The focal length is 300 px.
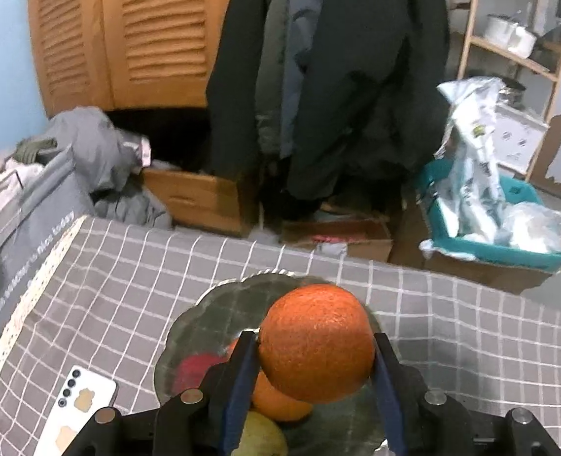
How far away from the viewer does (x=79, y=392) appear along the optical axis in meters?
0.260

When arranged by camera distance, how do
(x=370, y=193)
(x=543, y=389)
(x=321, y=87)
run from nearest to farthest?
(x=543, y=389) < (x=321, y=87) < (x=370, y=193)

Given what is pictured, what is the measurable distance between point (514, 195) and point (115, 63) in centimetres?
112.5

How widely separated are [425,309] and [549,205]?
164.0cm

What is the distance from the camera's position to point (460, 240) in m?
0.473

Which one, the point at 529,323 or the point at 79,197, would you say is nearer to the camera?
the point at 529,323

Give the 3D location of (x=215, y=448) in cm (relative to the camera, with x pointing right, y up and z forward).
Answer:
(-1.7, -5.2, 5.8)

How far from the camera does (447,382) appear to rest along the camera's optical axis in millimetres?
261

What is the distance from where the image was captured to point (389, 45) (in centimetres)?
43.0

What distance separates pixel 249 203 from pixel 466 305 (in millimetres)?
673

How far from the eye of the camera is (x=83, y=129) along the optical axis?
60.5 cm

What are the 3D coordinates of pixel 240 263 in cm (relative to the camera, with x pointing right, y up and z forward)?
(-5.4, -4.7, 39.9)

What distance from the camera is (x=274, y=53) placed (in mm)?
474

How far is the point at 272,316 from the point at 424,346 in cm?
27.4

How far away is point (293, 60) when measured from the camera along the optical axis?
1.561ft

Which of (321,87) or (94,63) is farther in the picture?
(94,63)

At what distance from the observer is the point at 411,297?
349 mm

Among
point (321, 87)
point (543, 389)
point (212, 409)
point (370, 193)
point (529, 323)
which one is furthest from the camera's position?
point (370, 193)

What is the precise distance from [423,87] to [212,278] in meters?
0.497

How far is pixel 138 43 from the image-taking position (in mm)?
583

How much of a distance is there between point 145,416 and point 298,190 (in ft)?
1.777

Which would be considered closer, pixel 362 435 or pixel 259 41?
pixel 362 435

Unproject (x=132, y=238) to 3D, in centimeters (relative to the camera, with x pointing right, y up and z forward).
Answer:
(-22.6, -1.1, 42.2)
